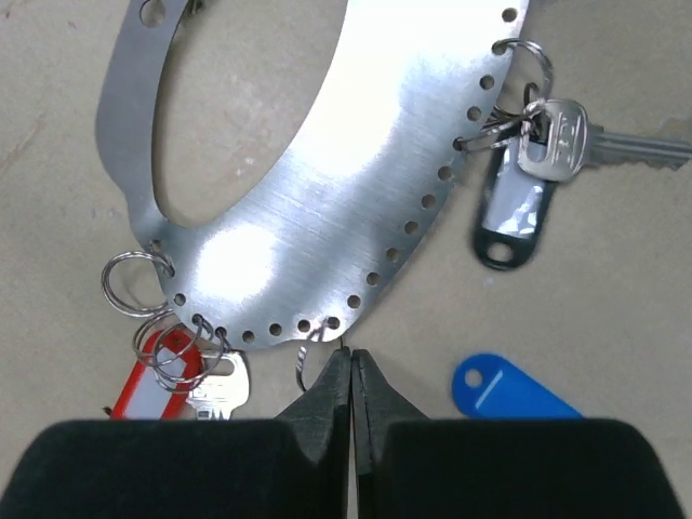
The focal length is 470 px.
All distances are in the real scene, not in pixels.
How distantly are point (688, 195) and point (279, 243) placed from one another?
0.130 meters

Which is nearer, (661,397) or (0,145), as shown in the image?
(661,397)

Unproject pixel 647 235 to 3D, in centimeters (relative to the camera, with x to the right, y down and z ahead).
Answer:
(9.5, -0.8, 14.4)

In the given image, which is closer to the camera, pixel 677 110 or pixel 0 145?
pixel 677 110

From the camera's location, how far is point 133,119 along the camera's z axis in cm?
16.1

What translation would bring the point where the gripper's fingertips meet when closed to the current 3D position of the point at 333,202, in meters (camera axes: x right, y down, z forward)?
(-0.006, -0.046, 0.004)

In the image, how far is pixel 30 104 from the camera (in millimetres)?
167

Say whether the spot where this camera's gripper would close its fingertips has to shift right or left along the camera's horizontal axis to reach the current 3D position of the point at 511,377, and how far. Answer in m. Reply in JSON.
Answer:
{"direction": "right", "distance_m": 0.051}

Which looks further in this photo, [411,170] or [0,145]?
[0,145]

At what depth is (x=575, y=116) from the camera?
14.2 centimetres

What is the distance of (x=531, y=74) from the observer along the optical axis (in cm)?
14.6

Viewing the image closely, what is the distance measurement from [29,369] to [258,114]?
0.406 ft

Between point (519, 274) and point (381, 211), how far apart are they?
0.049 meters

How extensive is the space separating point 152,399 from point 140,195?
7.1 cm

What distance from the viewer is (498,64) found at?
0.142 metres

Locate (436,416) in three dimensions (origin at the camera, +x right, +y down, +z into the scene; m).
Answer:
(0.030, 0.052, 0.154)

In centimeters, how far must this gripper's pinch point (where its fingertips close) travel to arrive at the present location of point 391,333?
1.5

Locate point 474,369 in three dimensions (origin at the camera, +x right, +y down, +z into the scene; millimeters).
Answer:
(42, 36, 151)

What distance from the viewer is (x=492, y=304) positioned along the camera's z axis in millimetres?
150

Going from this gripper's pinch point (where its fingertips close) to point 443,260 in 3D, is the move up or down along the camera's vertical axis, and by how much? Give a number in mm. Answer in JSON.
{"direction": "up", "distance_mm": 28}

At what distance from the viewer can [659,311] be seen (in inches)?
5.68

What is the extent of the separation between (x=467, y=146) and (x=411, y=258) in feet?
0.129

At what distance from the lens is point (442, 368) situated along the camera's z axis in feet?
0.502

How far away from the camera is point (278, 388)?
160mm

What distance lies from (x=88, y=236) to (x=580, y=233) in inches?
6.53
